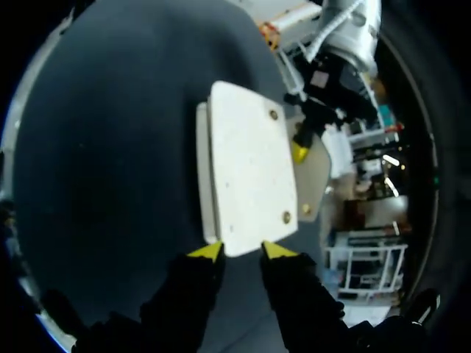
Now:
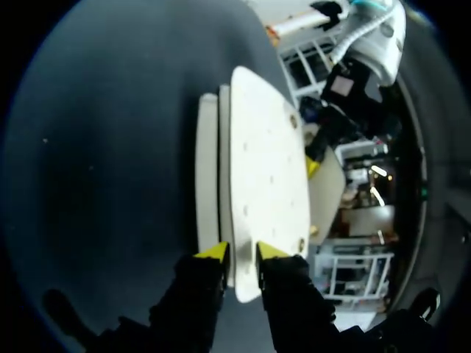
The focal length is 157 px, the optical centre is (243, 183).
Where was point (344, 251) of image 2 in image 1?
[359, 244]
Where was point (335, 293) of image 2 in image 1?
[350, 286]
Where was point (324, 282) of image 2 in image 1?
[339, 275]
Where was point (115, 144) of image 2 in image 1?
[135, 146]
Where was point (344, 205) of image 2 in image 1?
[358, 197]
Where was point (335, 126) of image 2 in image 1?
[317, 115]
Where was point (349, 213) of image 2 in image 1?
[364, 205]
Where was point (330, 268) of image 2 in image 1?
[345, 261]
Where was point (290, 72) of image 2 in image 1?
[294, 66]
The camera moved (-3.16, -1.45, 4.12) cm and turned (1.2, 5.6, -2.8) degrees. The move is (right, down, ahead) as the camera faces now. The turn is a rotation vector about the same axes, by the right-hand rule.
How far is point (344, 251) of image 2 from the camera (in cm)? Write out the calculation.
Match in image 1: (359, 244)
Lens distortion: too large to triangulate
Depth ≈ 241.0 cm
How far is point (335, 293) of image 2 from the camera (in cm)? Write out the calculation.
Match in image 1: (350, 286)
Lens distortion: too large to triangulate
Depth ≈ 252.8 cm
